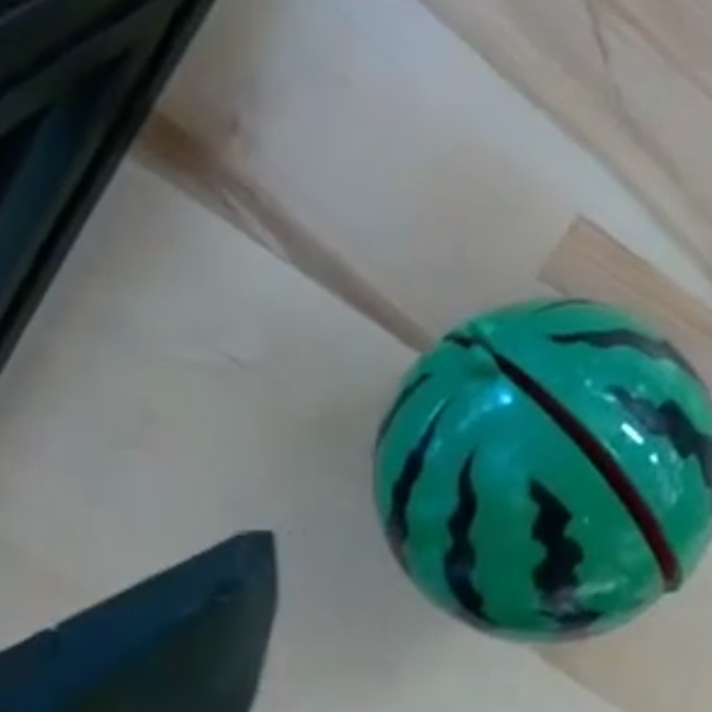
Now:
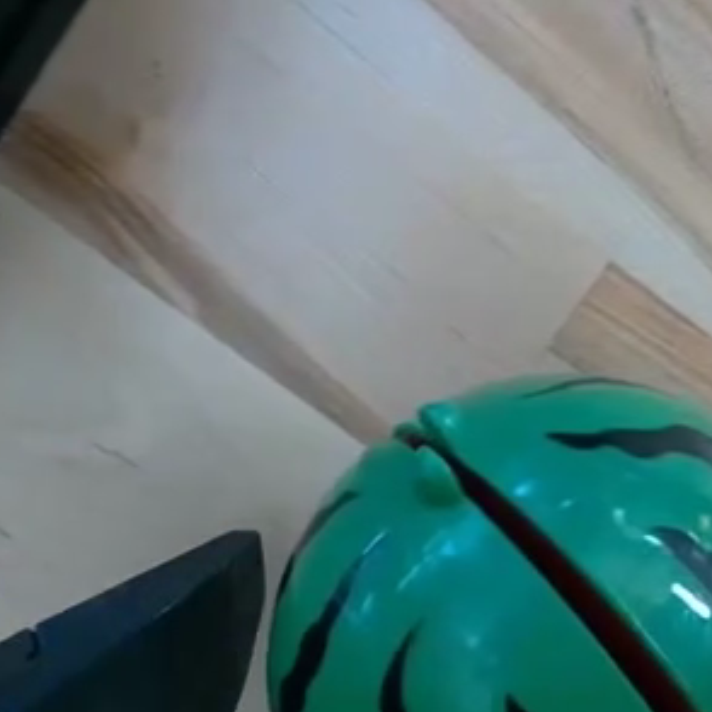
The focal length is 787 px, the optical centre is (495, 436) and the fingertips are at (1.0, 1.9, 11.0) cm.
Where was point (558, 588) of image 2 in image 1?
[557, 422]
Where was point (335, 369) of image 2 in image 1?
[388, 293]
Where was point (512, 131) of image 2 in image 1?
[506, 119]
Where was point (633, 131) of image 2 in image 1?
[594, 119]
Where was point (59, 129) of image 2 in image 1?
[181, 125]
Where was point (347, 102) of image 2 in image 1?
[387, 99]
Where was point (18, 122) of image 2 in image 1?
[152, 119]
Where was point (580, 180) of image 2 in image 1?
[557, 155]
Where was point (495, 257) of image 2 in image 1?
[498, 212]
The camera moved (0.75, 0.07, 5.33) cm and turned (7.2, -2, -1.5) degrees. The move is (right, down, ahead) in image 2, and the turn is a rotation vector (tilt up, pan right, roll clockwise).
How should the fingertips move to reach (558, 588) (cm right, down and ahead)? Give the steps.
In image 1: (557, 422)
Lens distortion: small
With the camera's turn undone = (557, 422) rotated by (-7.2, 2, 1.5) degrees = (584, 523)
Shift in y = 523 − 588 = -65 px
Pixels from centre = 523 − 436 = 87 px
Depth = (focal length × move down − pixels from centre × move ahead) / shift = (787 × 0.07 − 87 × 5.33) / (-65) = (55.09 − 463.71) / (-65) = -408.62 / (-65) = 6.3 cm
Right of the camera = (x − centre x) × depth / focal length = (558 − 495) × 6.3 / 787 = 0.5 cm
Down from the camera = (y − centre y) × depth / focal length = (588 − 436) × 6.3 / 787 = 1.2 cm
Offset = (right, down, depth) − fingertips = (0.5, 1.2, 6.3) − (1.0, 1.9, 11.0) = (-0.5, -0.7, -4.7) cm
Would closing now pinch that exact spot? no
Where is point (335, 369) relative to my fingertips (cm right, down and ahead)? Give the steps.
In image 1: (388, 293)
Lens distortion: small
With the camera's turn undone = (388, 293) rotated by (-7.2, 2, 1.5) degrees = (420, 391)
Shift in x = 420 − 335 = 85 px
Pixels from centre = 420 − 495 = -75 px
Depth = (focal length × move right − pixels from centre × move ahead) / shift = (787 × 0.75 − (-75) × 5.33) / 85 = (590.25 − (-399.75)) / 85 = 990 / 85 = 11.6 cm
Right of the camera = (x − centre x) × depth / focal length = (335 − 495) × 11.6 / 787 = -2.4 cm
Down from the camera = (y − centre y) × depth / focal length = (369 − 436) × 11.6 / 787 = -1.0 cm
Offset = (right, down, depth) − fingertips = (-2.4, -1.0, 11.6) − (1.0, 1.9, 11.0) = (-3.4, -2.9, 0.6) cm
Would closing now pinch that exact spot? no
